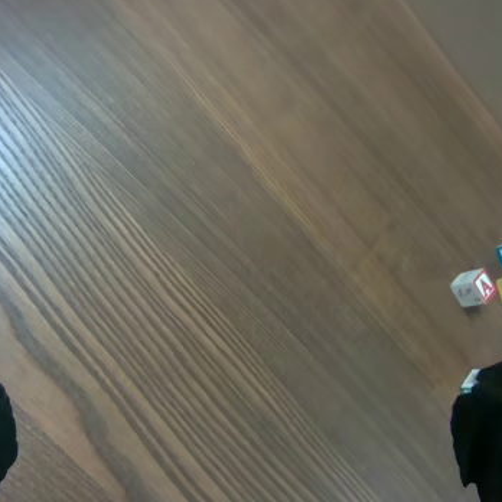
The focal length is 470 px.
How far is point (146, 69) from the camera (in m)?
0.411
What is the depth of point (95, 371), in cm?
33.1
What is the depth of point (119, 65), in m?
0.400
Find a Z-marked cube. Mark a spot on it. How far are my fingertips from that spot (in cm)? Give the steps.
Where the fingertips would meet: at (238, 409), depth ≈ 9.5 cm
Z-marked cube: at (473, 286), depth ≈ 50.2 cm
Ahead = object depth − fingertip depth = 50.2 − 9.5 = 40.7 cm
Right of the fingertips ≈ 24.9 cm
Down from the fingertips ≈ 1.3 cm
Straight-line distance = √(ahead² + right² + down²) = √(40.7² + 24.9² + 1.3²) = 47.7 cm
